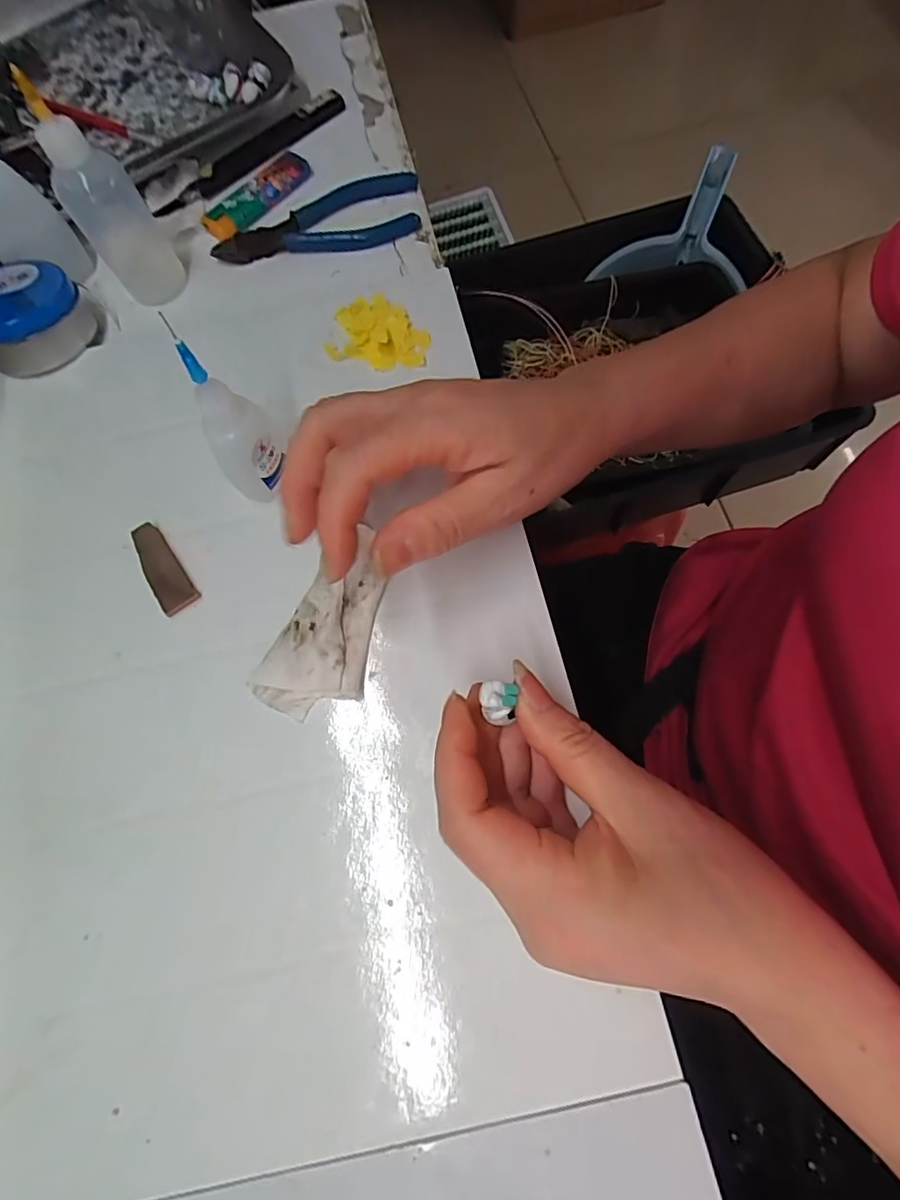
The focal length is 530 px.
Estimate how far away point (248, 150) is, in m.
0.347
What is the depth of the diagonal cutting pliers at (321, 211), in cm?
33.2
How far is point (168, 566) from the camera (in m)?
0.260
